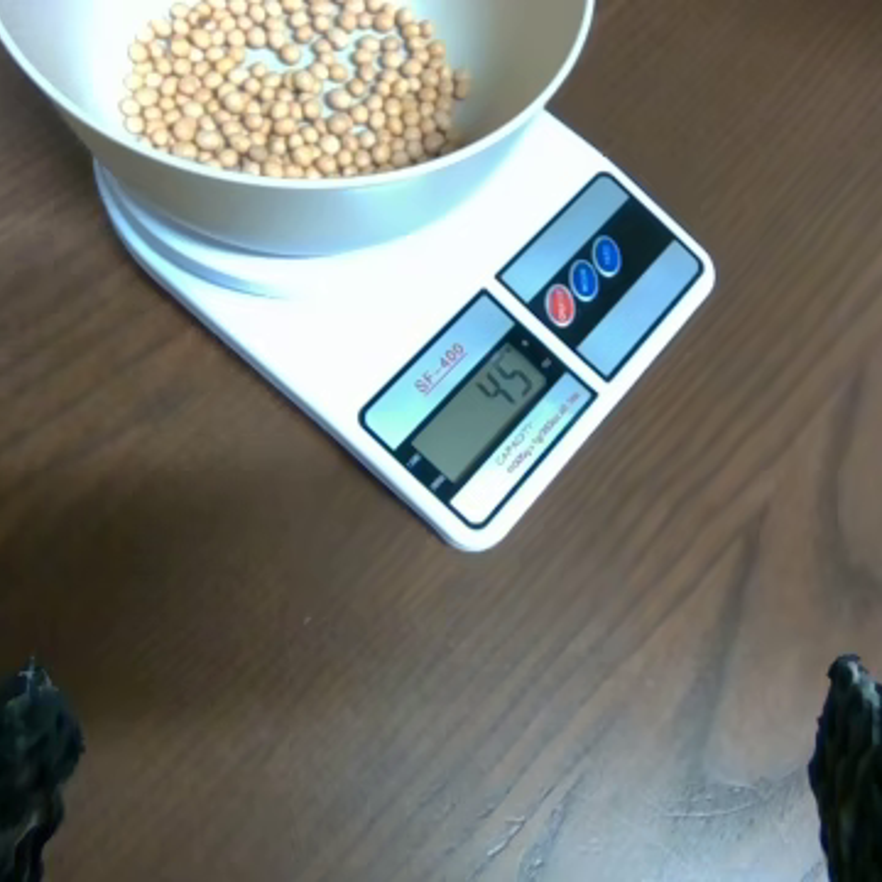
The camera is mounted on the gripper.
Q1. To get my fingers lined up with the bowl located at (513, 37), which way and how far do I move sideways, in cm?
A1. 2.0 centimetres right

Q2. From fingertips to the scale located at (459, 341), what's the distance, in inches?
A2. 7.5 inches

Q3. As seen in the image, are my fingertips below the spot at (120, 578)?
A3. yes

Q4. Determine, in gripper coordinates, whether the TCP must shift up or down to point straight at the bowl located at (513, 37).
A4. up

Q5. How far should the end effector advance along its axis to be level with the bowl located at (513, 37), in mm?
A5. 217 millimetres

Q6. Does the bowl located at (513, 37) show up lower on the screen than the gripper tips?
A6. no

